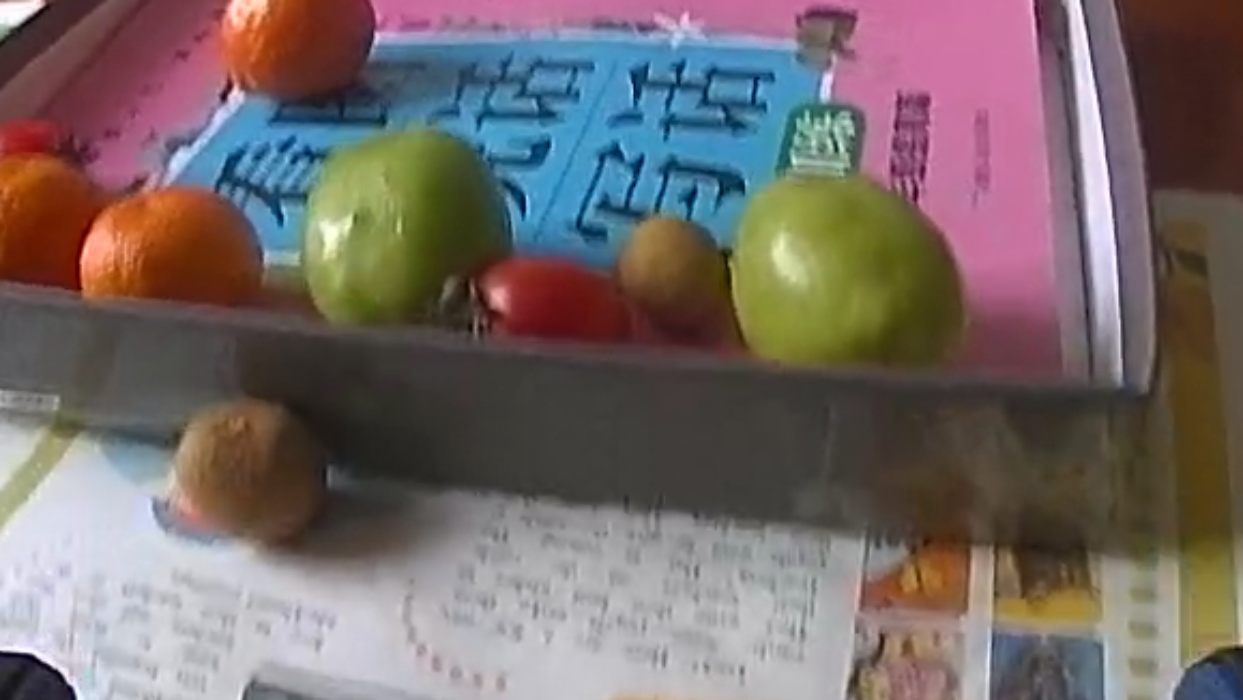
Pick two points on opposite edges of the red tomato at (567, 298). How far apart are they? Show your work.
Real size ≈ 2.7 cm
Edge pixels: (479, 298), (625, 298)
Size in the image = 625 − 479 = 146 px
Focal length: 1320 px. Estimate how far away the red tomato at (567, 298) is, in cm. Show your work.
Depth = focal length × real size ÷ size in the image = 1320 × 2.7 ÷ 146 = 24.4 cm
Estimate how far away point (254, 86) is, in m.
0.352
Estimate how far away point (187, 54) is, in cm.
39.4
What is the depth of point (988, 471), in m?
0.218
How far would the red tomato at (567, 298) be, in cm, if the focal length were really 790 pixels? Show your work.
Depth = focal length × real size ÷ size in the image = 790 × 2.7 ÷ 146 = 14.6 cm
